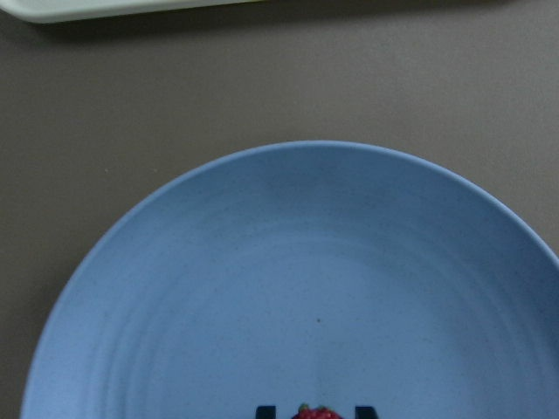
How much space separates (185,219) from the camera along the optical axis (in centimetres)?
16.6

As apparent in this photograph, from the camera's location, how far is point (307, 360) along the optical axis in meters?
0.174

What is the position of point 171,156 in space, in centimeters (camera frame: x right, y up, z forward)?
(-5.2, 2.5, 19.3)

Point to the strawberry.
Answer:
(317, 412)

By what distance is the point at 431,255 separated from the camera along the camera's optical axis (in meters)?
0.174

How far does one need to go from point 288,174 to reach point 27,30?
0.157 meters

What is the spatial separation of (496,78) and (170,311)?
0.612ft

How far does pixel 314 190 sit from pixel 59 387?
0.125 metres

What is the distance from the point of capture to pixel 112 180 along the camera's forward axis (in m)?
0.193

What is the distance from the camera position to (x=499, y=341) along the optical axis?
0.551 feet

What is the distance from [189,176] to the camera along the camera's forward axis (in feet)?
0.516

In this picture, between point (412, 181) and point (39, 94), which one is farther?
point (39, 94)

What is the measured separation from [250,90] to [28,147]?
0.111 metres

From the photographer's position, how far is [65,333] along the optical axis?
0.153 m

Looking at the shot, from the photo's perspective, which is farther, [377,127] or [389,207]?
[377,127]

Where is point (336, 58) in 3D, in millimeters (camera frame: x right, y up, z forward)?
(28, 74, 198)

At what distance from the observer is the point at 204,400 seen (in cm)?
17.1

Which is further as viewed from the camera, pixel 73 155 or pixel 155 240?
pixel 73 155
